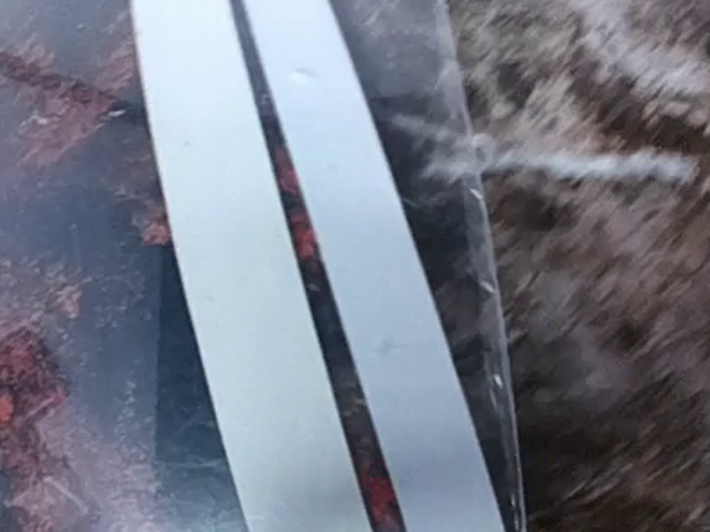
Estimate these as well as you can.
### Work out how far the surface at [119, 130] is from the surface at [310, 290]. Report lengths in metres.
0.064

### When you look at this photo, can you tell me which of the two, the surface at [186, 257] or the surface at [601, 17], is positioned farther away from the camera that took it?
surface at [186, 257]

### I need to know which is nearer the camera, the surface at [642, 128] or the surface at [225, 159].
surface at [642, 128]

